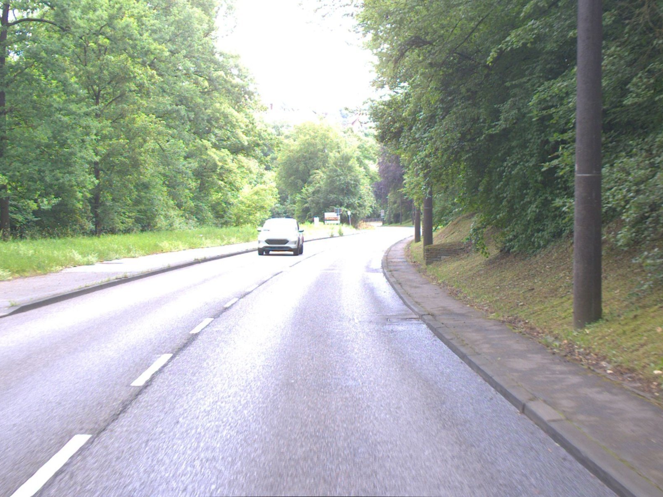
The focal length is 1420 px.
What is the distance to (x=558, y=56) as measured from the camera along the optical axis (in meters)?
26.0

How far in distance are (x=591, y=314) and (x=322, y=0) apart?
123 ft

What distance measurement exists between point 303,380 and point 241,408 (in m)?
2.03

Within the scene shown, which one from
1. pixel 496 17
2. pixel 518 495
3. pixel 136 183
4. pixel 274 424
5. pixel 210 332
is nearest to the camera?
pixel 518 495

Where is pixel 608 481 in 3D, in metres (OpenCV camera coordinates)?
(1.62, 1.36, 8.33)

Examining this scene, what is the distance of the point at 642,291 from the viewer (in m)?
18.2

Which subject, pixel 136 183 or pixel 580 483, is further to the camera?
pixel 136 183

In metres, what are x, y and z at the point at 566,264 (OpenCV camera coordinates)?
(4.27, 0.28, 25.82)

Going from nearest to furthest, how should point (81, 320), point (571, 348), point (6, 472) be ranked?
point (6, 472), point (571, 348), point (81, 320)

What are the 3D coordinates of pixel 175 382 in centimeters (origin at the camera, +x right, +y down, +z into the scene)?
(-149, 127, 1354)

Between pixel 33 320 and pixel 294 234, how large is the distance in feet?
140

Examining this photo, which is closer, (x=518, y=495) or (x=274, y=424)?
(x=518, y=495)

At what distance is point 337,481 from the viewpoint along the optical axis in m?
8.49

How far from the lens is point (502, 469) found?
883 cm

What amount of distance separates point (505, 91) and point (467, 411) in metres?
18.5

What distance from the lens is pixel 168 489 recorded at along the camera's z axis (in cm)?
818

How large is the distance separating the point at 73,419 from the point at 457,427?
9.63ft

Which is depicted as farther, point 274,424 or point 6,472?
point 274,424

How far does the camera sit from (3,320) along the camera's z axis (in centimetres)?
2163

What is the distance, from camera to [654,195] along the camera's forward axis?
64.0 ft

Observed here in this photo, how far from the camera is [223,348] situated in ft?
56.1

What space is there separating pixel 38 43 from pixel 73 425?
50.5 m

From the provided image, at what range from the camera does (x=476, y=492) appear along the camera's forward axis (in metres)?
8.12
